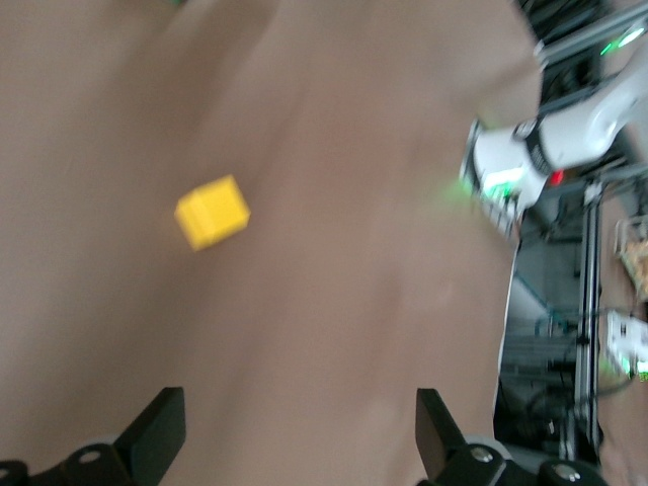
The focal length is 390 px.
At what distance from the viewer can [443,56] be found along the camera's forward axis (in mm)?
894

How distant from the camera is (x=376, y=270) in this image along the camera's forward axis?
63.3 centimetres

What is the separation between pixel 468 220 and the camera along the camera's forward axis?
33.38 inches

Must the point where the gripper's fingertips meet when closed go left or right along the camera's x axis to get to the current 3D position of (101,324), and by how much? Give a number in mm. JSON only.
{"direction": "left", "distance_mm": 206}

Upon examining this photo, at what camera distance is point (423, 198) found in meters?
0.752

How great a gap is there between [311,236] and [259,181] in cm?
10.5

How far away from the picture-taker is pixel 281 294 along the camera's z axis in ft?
1.676

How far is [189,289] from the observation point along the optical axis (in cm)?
43.5

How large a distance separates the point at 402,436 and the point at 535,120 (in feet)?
2.371

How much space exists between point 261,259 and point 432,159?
45.9 cm

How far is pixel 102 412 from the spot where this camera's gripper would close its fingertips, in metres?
0.295

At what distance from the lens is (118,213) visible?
0.400 metres

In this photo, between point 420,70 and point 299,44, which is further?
point 420,70

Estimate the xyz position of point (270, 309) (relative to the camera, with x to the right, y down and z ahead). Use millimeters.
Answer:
(-71, 78, 497)

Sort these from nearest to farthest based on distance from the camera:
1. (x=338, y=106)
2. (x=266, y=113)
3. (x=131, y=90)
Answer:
(x=131, y=90), (x=266, y=113), (x=338, y=106)

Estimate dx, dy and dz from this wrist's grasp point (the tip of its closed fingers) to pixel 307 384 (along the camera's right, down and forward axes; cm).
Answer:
(-1.6, 11.7, 34.9)

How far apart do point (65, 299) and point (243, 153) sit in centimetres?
26.2

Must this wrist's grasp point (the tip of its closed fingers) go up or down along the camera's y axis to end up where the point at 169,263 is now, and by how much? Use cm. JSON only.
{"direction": "up", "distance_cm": 4.5}

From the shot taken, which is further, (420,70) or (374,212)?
(420,70)

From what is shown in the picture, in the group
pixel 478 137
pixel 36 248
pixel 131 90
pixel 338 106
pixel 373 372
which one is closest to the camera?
pixel 36 248

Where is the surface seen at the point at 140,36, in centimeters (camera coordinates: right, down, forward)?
(-21.3, -24.0, 44.3)

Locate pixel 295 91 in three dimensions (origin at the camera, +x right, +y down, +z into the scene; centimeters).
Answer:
(-4.8, -23.2, 58.1)

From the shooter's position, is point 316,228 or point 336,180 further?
point 336,180

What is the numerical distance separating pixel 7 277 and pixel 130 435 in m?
0.309

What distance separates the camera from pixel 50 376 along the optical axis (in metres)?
0.342

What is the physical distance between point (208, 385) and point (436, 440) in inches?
14.26

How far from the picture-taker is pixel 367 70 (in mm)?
703
